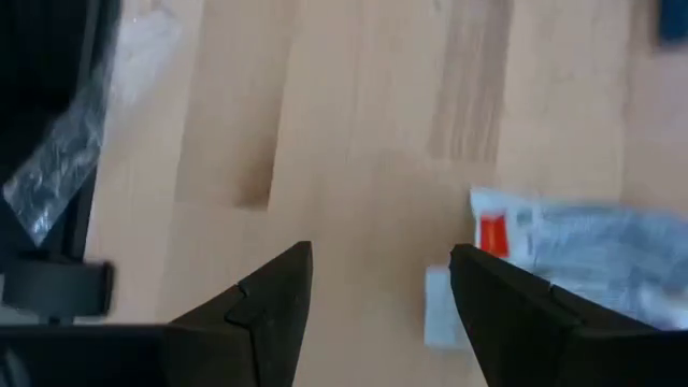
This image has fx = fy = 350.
What's the depth to the spot at pixel (495, 173)? Give it in cm. -> 14.1cm
depth from camera for the spot at pixel (101, 229)
Give it in cm. -> 16.8cm
Looking at this photo, what's the depth of the spot at pixel (65, 262)? Give it in cm. -> 16.5cm
